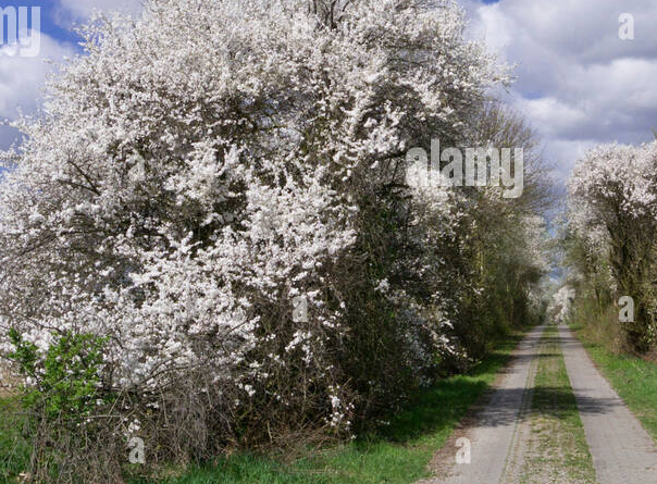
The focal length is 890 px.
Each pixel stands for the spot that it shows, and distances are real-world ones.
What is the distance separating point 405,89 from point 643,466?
370 inches

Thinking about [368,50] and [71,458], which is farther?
[368,50]

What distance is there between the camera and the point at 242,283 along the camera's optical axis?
49.1 ft

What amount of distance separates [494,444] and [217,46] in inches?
351

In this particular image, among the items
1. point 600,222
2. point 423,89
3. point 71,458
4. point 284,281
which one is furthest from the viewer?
point 600,222

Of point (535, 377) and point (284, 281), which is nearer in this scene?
point (284, 281)

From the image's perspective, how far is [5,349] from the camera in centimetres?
1417

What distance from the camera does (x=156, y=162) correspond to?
16.2 m

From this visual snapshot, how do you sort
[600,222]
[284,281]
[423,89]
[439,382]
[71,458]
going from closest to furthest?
[71,458] → [284,281] → [423,89] → [439,382] → [600,222]

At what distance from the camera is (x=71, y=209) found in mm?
15532

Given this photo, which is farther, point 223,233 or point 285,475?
point 223,233

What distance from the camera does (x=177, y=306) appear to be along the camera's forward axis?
13.7 metres

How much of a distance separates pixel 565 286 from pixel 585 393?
1715 inches

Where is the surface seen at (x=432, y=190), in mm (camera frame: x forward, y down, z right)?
(23360, -1348, 2742)

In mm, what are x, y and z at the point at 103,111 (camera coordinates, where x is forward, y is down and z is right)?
(15933, -2235, -3761)

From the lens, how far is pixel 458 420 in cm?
1940

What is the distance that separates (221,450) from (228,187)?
4700 mm

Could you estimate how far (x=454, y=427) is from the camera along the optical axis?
18.3 m

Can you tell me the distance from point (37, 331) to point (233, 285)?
299cm

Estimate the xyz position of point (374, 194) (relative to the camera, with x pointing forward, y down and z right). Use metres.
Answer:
(18.06, -0.97, 0.95)

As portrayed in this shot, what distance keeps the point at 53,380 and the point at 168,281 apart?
2.79 m

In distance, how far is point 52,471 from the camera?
11.6 meters

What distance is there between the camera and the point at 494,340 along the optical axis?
145 ft
